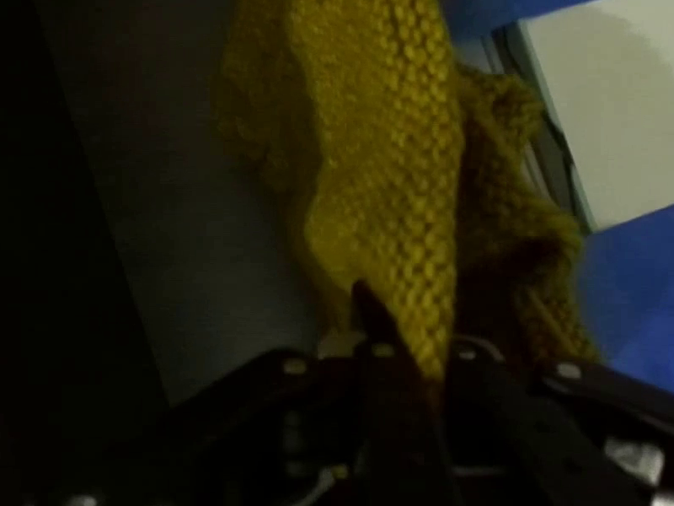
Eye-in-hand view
The distance from the box located at 665,112 to the spot at 163,504 is 205 mm.
The distance from the spot at 642,129 to the spot at 609,490 is 164 mm.
The distance from the spot at 543,376 to the spot at 650,414 is 18 mm.
The distance from the spot at 170,254 to the spot at 558,435 is 381 mm.
The box located at 665,112 has a depth from the camera of 217 mm.
